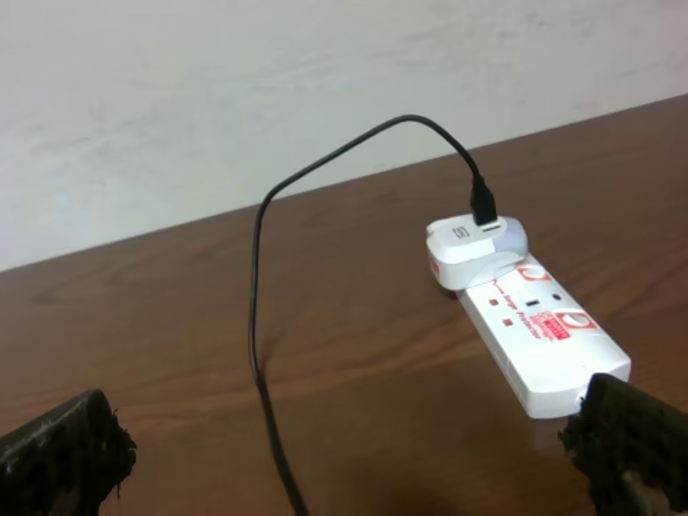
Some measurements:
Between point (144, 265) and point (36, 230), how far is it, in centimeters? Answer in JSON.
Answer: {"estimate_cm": 18.5}
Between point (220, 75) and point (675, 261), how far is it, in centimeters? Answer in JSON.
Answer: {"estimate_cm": 48.9}
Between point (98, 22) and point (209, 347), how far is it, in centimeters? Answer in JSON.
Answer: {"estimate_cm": 37.9}
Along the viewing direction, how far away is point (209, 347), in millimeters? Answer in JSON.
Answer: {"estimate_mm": 391}
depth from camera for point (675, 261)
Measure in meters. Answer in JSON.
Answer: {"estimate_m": 0.361}
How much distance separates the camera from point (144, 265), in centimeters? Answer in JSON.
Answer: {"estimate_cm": 54.7}
